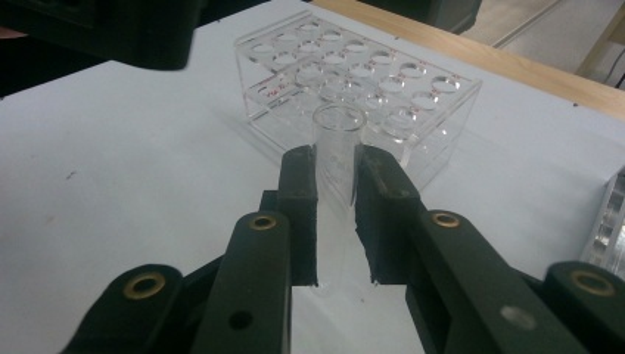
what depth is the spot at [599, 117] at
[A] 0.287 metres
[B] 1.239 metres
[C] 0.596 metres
[A] 0.287 metres
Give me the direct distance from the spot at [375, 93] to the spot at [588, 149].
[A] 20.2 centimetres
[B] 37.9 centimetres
[A] 20.2 centimetres
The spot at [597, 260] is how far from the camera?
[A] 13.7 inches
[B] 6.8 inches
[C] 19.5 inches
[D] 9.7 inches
[B] 6.8 inches
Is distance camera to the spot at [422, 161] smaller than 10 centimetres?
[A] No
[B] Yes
[A] No
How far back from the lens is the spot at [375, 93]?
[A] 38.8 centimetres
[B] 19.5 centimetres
[B] 19.5 centimetres
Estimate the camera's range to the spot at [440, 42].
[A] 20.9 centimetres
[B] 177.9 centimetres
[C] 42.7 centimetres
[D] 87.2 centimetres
[C] 42.7 centimetres
